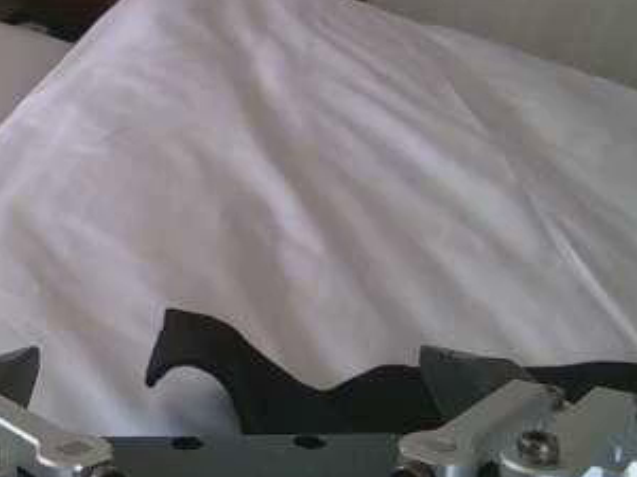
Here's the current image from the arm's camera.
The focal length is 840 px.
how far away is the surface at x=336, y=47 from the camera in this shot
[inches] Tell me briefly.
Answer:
The distance from the camera to the surface at x=336, y=47 is 38.2 inches.
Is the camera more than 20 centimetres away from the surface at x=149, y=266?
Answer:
yes
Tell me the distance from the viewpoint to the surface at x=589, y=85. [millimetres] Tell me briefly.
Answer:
The distance between the lens and the surface at x=589, y=85 is 1308 millimetres.
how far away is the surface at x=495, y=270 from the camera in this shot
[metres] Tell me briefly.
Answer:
The surface at x=495, y=270 is at a depth of 0.555 metres.
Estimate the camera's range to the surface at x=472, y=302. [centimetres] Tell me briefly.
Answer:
Relative to the camera, the surface at x=472, y=302 sits at a depth of 50.8 centimetres.
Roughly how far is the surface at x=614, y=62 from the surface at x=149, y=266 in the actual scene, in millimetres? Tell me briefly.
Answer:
The surface at x=149, y=266 lies at a distance from the surface at x=614, y=62 of about 3467 millimetres.
